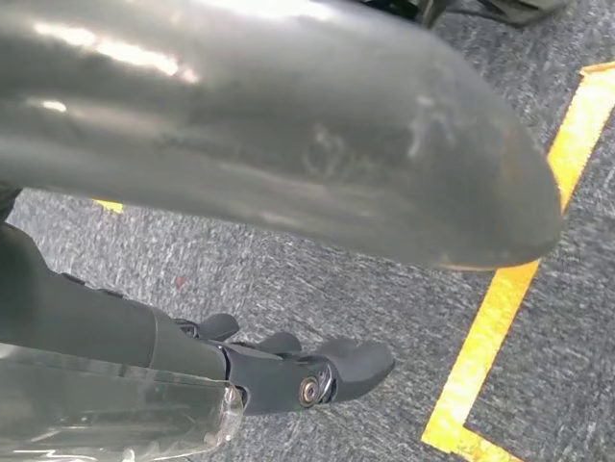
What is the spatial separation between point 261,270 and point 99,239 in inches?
18.19

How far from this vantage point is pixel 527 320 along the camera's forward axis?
586 mm

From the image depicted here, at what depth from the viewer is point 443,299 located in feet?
2.08

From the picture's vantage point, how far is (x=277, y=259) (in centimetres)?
76.4

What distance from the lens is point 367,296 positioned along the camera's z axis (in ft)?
2.25

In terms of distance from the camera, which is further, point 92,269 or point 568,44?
point 92,269

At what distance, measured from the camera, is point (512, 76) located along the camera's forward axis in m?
0.61

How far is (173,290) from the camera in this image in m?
0.87

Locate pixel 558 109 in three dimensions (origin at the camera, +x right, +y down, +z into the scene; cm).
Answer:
(32.9, -16.0, 57.8)

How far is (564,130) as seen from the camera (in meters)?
0.58

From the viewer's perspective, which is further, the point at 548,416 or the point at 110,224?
the point at 110,224

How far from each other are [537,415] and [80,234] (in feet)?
3.26

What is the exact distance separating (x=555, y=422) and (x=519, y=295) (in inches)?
6.44

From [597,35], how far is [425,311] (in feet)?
1.40

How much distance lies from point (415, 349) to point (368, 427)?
0.15 meters

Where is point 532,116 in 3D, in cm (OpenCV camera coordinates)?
(30.6, -15.5, 59.9)

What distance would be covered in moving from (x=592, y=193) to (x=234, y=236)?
22.01 inches

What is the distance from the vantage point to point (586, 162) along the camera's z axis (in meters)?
0.57

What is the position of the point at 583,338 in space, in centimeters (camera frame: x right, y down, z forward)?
(34.7, 13.5, 55.7)

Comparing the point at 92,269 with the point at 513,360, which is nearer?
the point at 513,360

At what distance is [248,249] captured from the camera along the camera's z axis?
0.79 meters
